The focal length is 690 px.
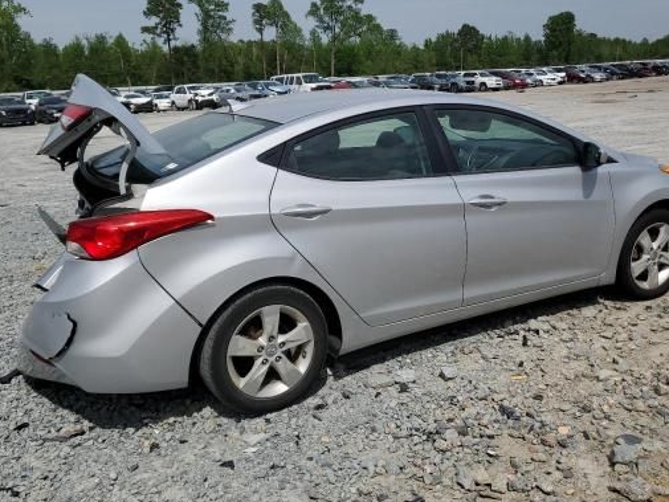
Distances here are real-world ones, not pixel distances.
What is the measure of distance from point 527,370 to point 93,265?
96.6 inches

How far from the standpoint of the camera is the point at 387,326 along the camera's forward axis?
386 cm

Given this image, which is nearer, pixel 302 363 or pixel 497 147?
pixel 302 363

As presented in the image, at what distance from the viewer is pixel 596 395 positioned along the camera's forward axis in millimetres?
3674

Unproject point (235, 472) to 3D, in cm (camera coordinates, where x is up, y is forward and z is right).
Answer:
(-100, 314, -45)

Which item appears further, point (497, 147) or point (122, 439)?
point (497, 147)

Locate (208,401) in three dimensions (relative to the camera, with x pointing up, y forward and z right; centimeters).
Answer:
(-82, 374, -68)

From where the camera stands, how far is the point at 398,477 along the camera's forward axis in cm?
306

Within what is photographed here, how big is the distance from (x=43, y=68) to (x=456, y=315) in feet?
247

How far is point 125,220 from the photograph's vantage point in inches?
125

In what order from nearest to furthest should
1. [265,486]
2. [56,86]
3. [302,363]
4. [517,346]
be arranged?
[265,486] → [302,363] → [517,346] → [56,86]

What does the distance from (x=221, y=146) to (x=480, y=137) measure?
164cm

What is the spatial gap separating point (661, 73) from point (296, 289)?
7544 centimetres

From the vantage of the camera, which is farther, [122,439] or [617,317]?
[617,317]

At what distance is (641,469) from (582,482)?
0.29 meters

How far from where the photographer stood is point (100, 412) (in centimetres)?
368

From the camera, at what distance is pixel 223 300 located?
3.30 metres

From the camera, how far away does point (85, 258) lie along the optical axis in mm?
3262

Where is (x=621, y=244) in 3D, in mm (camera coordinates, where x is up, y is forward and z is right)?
(45, 4677, 1945)

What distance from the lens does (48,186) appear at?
11891 mm

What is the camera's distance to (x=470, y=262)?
13.2ft

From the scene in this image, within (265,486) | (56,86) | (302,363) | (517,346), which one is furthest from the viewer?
(56,86)

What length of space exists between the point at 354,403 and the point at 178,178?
149cm
